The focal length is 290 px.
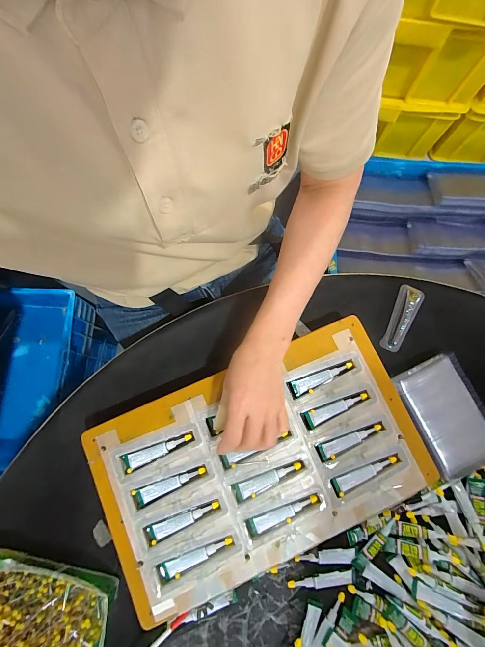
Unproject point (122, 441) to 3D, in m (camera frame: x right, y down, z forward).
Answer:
(-0.146, 0.144, 0.357)

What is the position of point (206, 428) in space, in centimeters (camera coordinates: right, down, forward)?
(-4.4, 13.2, 36.5)

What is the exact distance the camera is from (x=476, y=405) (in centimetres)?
39.9

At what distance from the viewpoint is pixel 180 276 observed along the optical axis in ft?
1.23

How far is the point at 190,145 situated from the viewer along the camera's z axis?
189mm

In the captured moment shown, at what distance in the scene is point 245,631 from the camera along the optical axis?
36.0cm

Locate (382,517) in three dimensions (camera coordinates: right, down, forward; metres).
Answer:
(0.181, 0.249, 0.376)

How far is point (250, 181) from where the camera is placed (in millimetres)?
230

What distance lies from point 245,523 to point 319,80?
0.43m

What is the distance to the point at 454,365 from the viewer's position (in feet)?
1.33

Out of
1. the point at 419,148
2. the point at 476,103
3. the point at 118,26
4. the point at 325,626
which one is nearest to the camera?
the point at 118,26

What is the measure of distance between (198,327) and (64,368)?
353 millimetres

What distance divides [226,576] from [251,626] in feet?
0.30

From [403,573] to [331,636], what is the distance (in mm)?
116

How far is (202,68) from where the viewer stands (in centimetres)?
15.8

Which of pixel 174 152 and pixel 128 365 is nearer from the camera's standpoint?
pixel 174 152

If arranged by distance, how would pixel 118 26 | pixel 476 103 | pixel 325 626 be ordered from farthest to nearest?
pixel 476 103, pixel 325 626, pixel 118 26

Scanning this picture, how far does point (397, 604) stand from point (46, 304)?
85.6cm

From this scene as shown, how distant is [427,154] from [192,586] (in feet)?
3.22

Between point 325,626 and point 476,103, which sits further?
point 476,103

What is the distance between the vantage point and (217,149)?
0.646 ft

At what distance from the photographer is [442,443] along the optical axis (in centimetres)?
39.5
